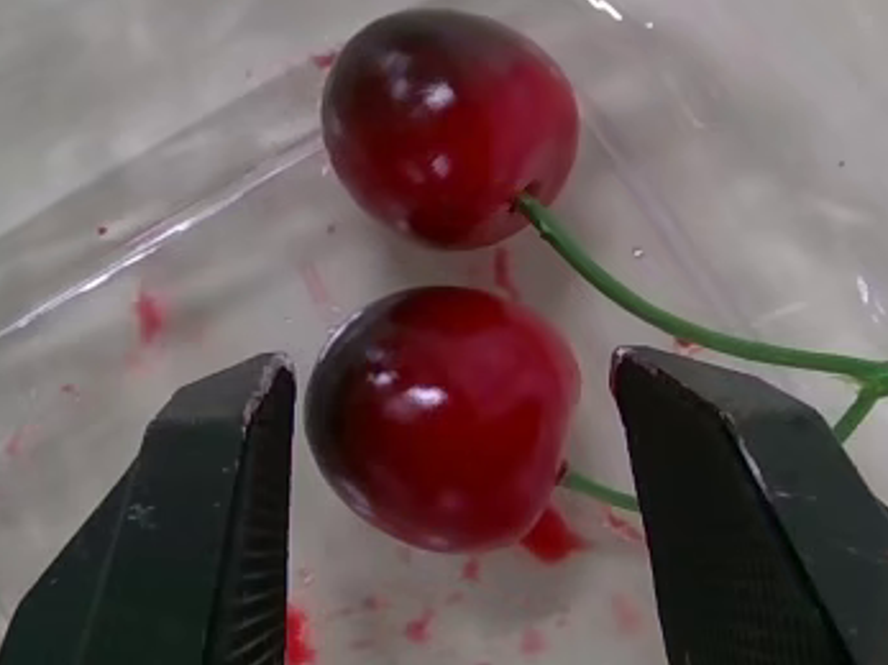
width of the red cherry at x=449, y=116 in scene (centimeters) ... 3
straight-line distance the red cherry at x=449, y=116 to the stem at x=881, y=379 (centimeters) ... 7
